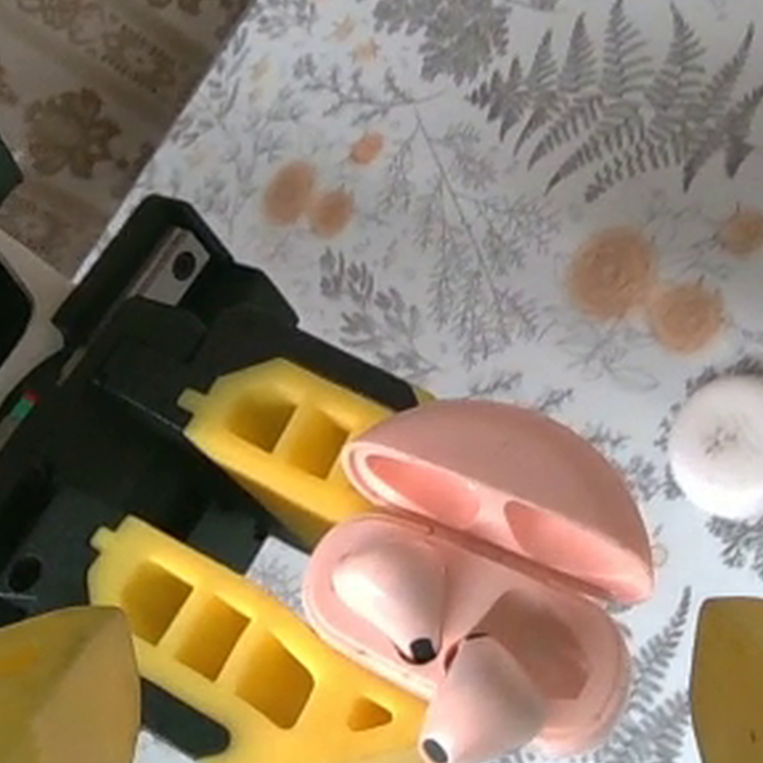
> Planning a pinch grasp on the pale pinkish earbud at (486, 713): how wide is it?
0.6 inches.
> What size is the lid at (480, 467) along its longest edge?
1.6 inches.
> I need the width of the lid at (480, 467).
0.8 inches.
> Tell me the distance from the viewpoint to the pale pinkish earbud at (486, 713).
5.0 inches.
